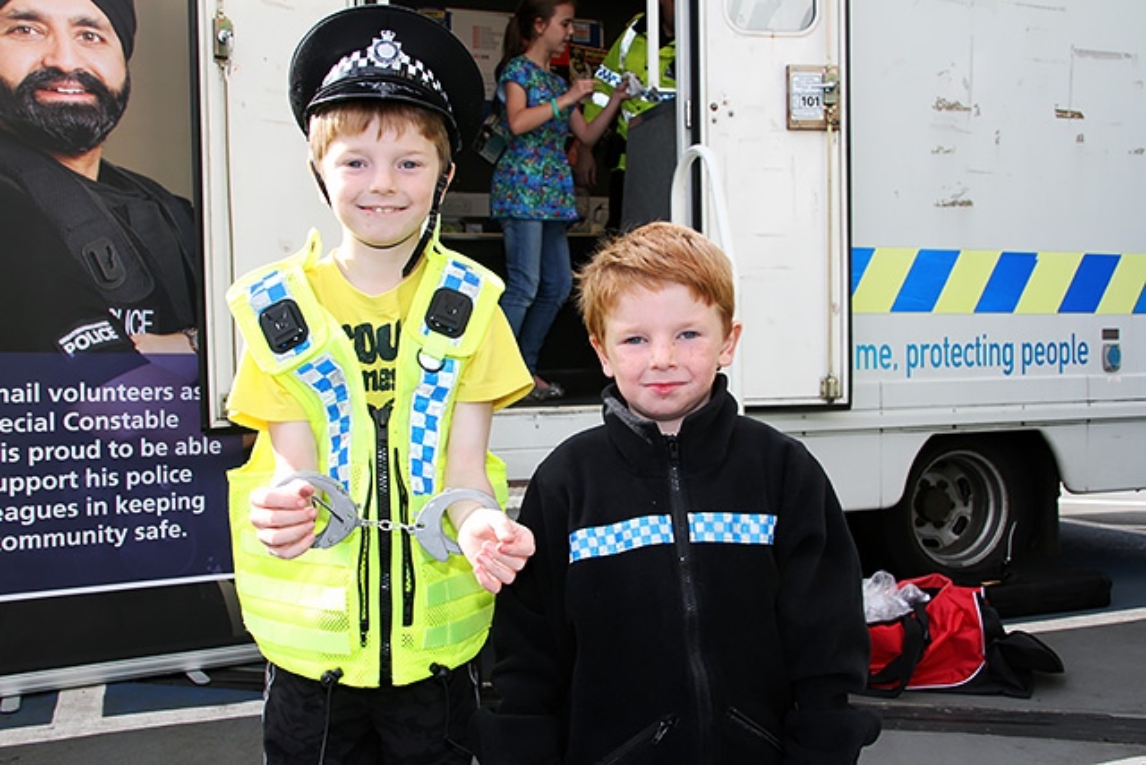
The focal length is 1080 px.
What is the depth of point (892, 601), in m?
3.906
